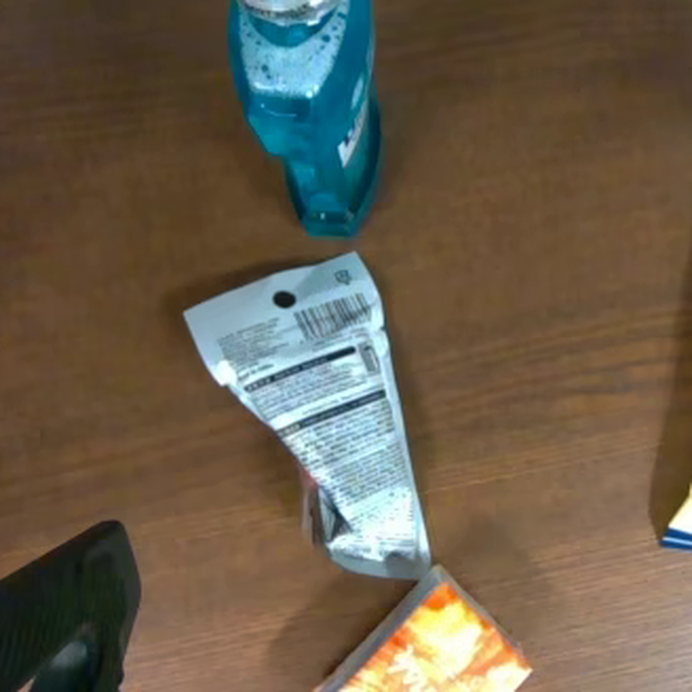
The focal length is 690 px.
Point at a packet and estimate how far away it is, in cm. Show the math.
Pixel: (287, 334)
Edges: (270, 276), (387, 577)
Size in pixels = √((387 - 270)² + (577 - 276)²) = 323 px
Real size ≈ 13.5 cm
Depth = focal length × real size / size in pixels = 690 × 13.5 / 323 = 28.8 cm
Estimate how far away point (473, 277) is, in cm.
31.4
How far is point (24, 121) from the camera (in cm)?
30.9
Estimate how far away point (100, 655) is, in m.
0.085
